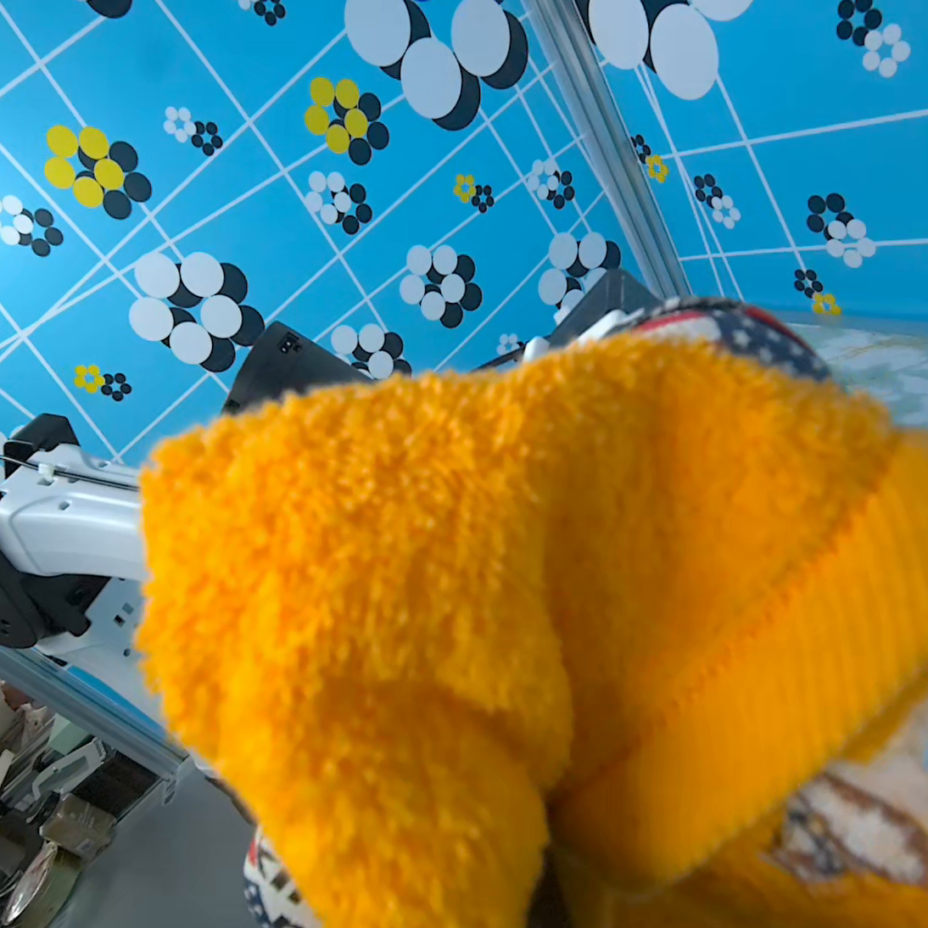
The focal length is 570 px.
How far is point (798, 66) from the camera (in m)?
0.531
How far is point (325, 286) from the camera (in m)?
0.736
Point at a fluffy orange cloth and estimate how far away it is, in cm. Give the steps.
Position in the image: (567, 595)
Endpoints: (244, 797), (792, 378)
Size in the image = sqrt((792 - 244)^2 + (797 - 378)^2) = 690 px
True size ≈ 6.7 cm
Depth = focal length * true size / size in the image = 570 * 6.7 / 690 = 5.5 cm
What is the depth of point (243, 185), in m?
0.672
